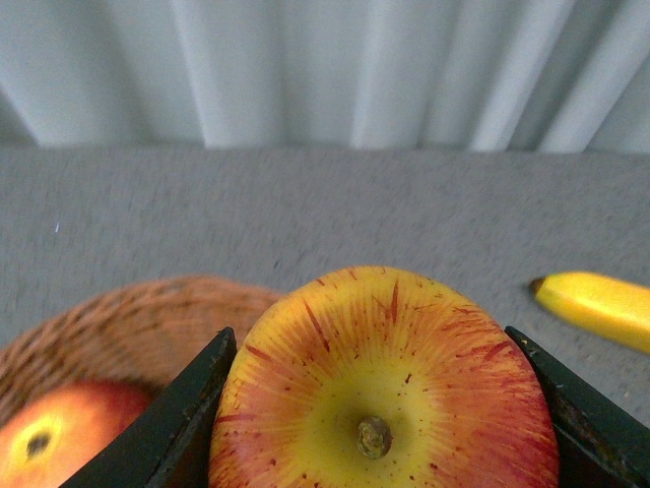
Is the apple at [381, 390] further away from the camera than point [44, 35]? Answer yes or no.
No.
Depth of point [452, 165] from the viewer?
37.7 cm.
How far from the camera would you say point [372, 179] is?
35.9 cm.
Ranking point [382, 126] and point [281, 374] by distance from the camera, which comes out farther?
Point [382, 126].
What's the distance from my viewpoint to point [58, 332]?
18.7 cm.
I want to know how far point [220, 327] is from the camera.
21.1 cm.
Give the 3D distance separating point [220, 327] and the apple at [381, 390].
15.3 cm.
